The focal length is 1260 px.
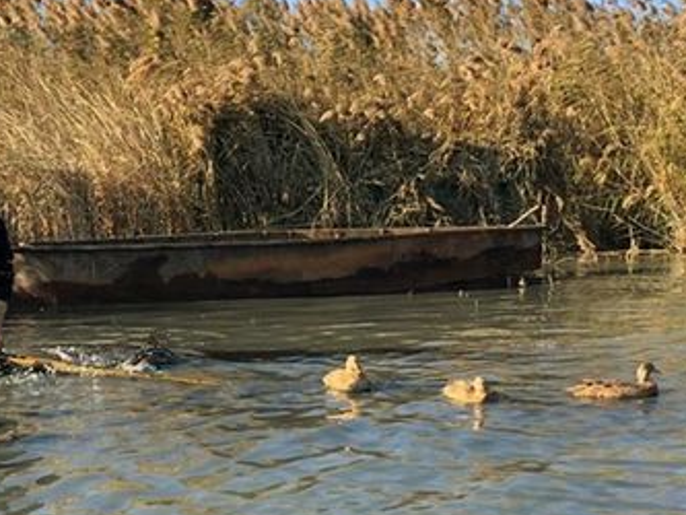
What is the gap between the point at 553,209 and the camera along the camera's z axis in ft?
53.9

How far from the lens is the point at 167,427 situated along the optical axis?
634 cm

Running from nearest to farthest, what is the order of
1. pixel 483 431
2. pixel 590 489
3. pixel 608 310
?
pixel 590 489 < pixel 483 431 < pixel 608 310

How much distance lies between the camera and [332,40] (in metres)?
16.8

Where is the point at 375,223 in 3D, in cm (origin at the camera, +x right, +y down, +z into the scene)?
(40, -41, 1544)

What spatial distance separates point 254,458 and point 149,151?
888 cm

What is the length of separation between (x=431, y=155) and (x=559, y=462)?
415 inches

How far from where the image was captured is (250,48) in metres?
16.2

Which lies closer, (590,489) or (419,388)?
(590,489)

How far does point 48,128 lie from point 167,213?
65.2 inches

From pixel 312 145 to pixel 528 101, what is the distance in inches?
112

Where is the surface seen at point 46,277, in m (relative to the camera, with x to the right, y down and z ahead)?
(-2.69, 0.17, 11.24)

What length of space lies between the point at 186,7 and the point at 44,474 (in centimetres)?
1224

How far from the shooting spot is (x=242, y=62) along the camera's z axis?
15364 mm

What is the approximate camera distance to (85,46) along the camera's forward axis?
1616 cm

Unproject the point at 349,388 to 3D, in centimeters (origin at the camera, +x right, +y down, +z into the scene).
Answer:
(3, 74, 710)

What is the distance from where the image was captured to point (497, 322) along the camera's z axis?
10246mm

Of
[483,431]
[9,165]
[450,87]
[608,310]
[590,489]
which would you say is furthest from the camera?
[450,87]

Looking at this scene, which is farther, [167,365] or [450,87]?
[450,87]

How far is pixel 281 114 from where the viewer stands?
15374 millimetres

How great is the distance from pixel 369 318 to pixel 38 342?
9.02ft

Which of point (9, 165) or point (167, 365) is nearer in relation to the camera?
point (167, 365)

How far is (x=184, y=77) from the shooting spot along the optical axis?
15221 millimetres
